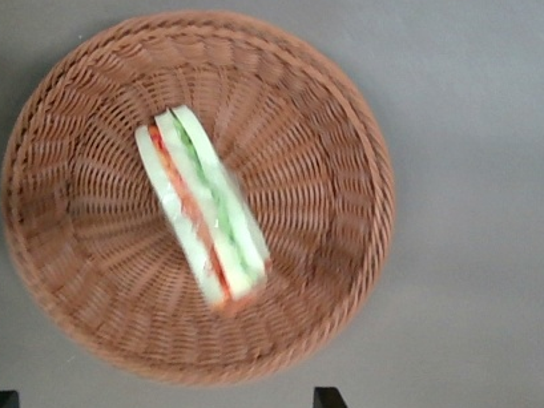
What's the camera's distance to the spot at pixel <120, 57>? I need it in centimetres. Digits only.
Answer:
36.0
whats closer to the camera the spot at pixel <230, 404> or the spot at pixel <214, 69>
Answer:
spot at pixel <214, 69>
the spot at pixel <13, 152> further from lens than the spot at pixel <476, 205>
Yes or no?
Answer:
no
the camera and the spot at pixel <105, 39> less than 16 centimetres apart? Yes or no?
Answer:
no
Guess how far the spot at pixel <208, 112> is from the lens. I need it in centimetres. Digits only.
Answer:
39.9
